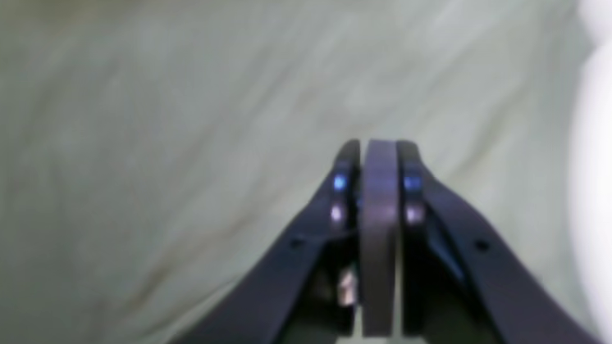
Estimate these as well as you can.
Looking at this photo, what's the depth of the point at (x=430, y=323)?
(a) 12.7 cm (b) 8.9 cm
b
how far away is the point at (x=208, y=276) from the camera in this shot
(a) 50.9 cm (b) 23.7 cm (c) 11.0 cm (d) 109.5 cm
b
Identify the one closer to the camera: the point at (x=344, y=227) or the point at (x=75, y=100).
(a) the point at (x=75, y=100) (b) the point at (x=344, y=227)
b
